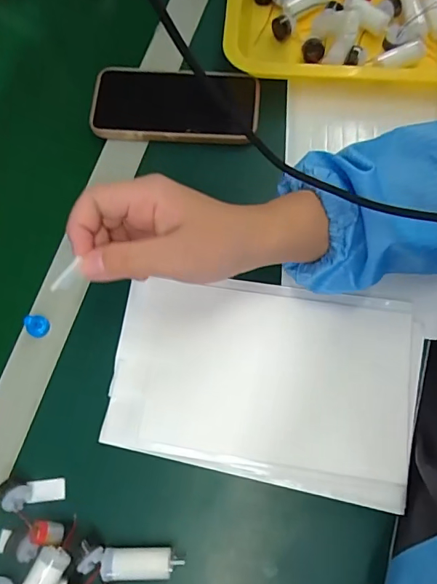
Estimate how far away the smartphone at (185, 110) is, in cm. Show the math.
Edges: (91, 101), (259, 109)
Actual span parallel to the image plane ≈ 16.6 cm
Span in pixels = √((259 - 91)² + (109 - 101)²) = 168 px
Focal length ≈ 450 px
Depth = focal length · actual span / span in pixels = 450 · 16.6 / 168 = 44.5 cm
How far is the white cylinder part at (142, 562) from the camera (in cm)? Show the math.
Edges: (100, 564), (184, 563)
Actual span parallel to the image plane ≈ 6.1 cm
Span in pixels = √((184 - 100)² + (564 - 563)²) = 84 px
Depth = focal length · actual span / span in pixels = 450 · 6.1 / 84 = 32.7 cm
